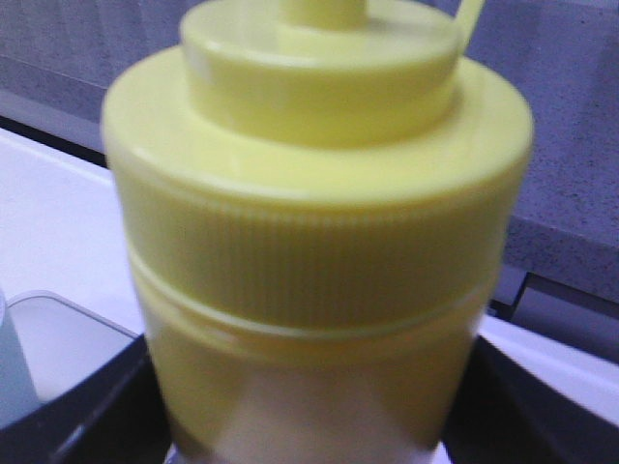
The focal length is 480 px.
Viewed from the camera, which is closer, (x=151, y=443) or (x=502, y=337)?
(x=151, y=443)

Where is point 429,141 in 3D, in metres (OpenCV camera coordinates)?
(0.016, -0.010, 0.061)

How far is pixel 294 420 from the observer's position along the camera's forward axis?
0.222ft

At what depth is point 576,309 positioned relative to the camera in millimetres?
337

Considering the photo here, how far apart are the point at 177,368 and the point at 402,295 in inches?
1.44

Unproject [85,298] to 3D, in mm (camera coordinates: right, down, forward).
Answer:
(-166, 58, 360)

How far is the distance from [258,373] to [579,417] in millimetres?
47

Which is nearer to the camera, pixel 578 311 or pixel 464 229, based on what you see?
pixel 464 229

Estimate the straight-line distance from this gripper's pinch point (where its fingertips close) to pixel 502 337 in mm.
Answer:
272

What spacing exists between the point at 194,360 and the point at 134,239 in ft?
0.06

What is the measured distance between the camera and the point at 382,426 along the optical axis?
0.232ft

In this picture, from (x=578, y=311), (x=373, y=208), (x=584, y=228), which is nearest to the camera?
(x=373, y=208)

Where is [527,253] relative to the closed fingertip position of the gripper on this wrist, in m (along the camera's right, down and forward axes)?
(0.140, -0.011, 0.194)

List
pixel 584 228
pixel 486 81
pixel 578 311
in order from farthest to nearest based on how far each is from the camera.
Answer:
pixel 578 311, pixel 584 228, pixel 486 81

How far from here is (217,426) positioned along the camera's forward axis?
71mm

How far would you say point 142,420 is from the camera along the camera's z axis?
0.08 m

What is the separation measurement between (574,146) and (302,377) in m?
0.36

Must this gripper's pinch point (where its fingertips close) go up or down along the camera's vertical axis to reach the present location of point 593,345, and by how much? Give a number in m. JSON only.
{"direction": "down", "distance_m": 0.057}

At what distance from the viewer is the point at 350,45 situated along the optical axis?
0.06m

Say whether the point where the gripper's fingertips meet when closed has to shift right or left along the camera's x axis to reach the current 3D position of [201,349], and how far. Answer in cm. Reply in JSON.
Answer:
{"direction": "left", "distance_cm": 1.7}

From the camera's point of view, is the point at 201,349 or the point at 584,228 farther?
the point at 584,228

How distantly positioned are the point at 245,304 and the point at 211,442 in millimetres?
22

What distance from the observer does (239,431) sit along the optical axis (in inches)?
2.73

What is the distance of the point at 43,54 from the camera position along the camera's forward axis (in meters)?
0.48

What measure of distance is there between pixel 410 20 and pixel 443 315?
1.66 inches

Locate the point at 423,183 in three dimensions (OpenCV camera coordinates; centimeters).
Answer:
(1.3, -0.4, 5.4)

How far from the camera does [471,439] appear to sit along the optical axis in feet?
0.22
